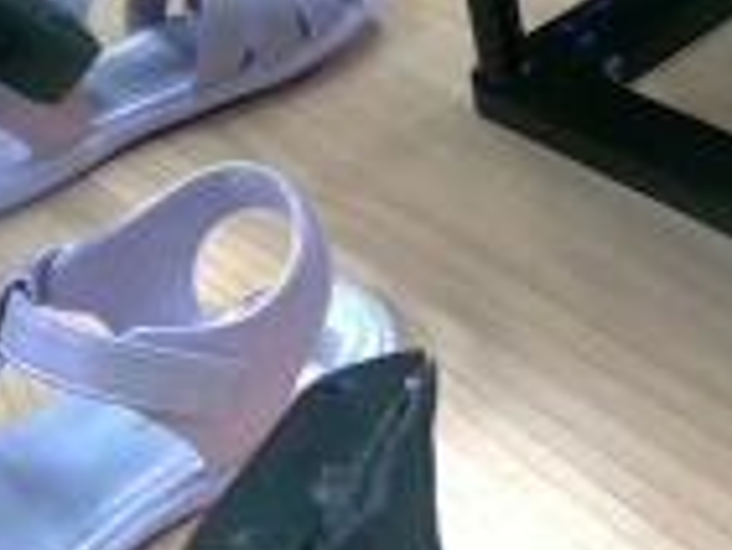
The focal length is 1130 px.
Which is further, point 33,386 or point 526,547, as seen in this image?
point 33,386

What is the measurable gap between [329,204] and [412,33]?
0.105 m

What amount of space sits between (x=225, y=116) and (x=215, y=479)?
18.2 centimetres

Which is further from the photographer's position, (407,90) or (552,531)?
(407,90)

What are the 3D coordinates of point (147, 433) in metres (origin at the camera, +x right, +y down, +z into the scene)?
(-0.050, 0.039, 0.289)

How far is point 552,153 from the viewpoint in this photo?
14.39 inches

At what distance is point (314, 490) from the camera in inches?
3.18

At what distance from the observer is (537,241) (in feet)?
1.097

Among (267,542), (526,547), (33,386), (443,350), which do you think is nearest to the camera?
(267,542)

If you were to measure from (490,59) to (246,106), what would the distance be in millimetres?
97

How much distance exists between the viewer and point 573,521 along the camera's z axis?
255mm

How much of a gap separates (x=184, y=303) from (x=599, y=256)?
11.3 centimetres

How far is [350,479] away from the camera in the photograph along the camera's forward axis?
0.270ft

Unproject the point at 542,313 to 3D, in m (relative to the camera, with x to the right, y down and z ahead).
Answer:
(0.049, 0.011, 0.311)

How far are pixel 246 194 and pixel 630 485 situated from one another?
117mm

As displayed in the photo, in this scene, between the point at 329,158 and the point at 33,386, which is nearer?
the point at 33,386

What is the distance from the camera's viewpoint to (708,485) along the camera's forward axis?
0.829 feet

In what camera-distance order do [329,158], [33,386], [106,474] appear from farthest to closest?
[329,158] > [33,386] > [106,474]

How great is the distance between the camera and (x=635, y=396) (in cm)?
27.9

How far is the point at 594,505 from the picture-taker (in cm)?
25.7

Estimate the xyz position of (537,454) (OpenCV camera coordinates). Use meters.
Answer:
(0.042, 0.044, 0.273)

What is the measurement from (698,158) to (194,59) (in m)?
0.179

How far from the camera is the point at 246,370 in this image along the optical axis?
0.847 ft
